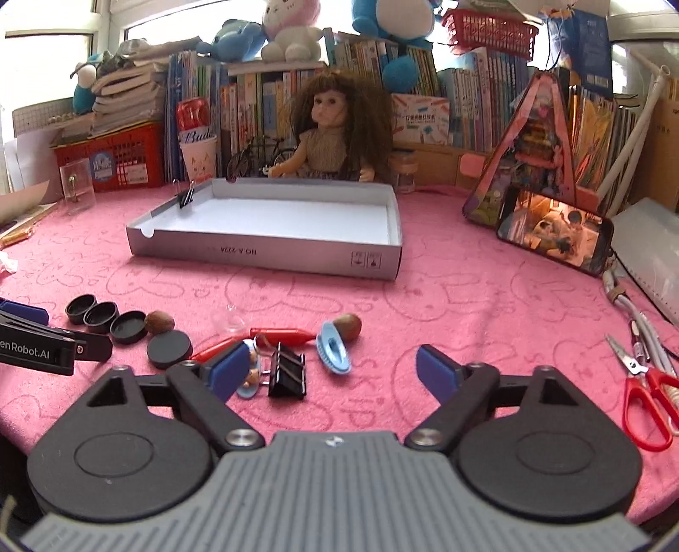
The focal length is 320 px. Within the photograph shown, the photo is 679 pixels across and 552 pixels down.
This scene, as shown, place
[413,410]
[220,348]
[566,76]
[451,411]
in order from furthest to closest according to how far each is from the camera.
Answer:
[566,76]
[220,348]
[413,410]
[451,411]

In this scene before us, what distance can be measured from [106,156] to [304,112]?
1.675 ft

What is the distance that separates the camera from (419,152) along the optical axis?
574 mm

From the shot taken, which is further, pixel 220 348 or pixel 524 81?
pixel 524 81

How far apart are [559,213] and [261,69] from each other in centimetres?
60.3

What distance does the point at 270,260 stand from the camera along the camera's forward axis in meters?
0.297

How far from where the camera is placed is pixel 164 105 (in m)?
0.557

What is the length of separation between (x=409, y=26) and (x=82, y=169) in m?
0.752

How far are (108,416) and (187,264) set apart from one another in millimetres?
277

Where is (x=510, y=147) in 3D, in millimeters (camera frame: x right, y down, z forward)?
(242, -171, 368)

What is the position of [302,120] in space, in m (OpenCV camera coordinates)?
(-0.061, -0.272, 0.529)

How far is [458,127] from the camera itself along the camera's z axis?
0.554 m

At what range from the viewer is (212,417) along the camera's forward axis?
6.3 cm

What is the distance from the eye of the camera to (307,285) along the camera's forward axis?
0.926 feet

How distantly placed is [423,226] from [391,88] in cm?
32.1

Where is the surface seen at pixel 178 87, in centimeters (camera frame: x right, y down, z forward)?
(-33.6, -39.1, 53.0)

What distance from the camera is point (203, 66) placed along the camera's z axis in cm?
53.4

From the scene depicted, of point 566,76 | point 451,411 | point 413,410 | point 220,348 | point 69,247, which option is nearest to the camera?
point 451,411

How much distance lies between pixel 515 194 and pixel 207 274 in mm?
397

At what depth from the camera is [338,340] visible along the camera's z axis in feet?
0.670

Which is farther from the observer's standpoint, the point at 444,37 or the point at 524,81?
the point at 444,37

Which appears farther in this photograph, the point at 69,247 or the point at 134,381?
the point at 69,247

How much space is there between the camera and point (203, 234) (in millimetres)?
292
